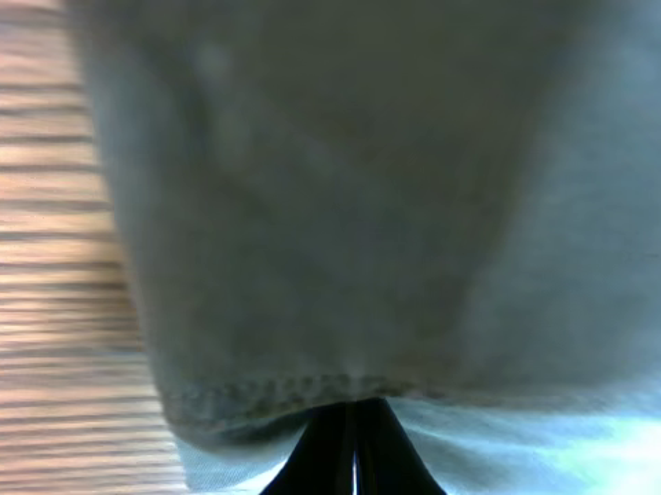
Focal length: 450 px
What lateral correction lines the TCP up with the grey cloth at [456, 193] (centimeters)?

right: 1.9 cm

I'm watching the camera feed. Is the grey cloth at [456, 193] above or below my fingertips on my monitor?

above

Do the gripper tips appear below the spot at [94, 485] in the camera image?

no

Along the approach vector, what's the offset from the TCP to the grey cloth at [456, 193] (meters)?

approximately 0.008 m

